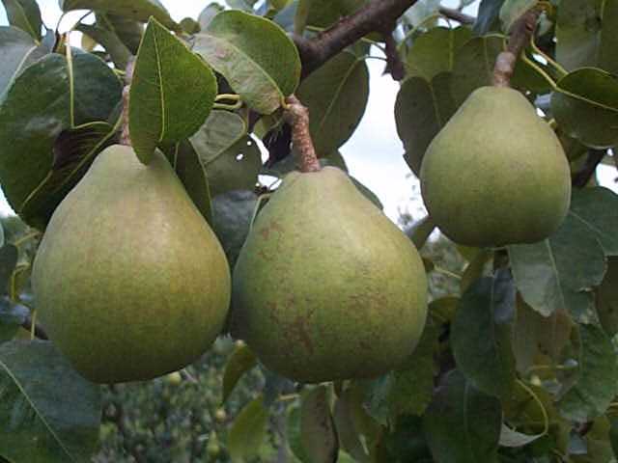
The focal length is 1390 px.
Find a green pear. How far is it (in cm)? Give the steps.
Location: (129, 273)
Endpoints: (120, 146), (137, 379)
Size in pixels = sqrt((137 - 120)^2 + (379 - 146)^2) = 234 px
Real size ≈ 9.0 cm
Distance from the camera = focal length * real size / size in pixels = 1390 * 9.0 / 234 = 53.5 cm
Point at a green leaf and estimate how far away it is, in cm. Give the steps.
Location: (168, 92)
Endpoints: (147, 163), (174, 36)
Size in pixels = sqrt((174 - 147)^2 + (163 - 36)^2) = 130 px
Real size ≈ 5.1 cm
Distance from the camera = focal length * real size / size in pixels = 1390 * 5.1 / 130 = 54.5 cm
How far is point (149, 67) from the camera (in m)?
0.534
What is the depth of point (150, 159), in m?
0.567
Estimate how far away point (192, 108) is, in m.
0.556
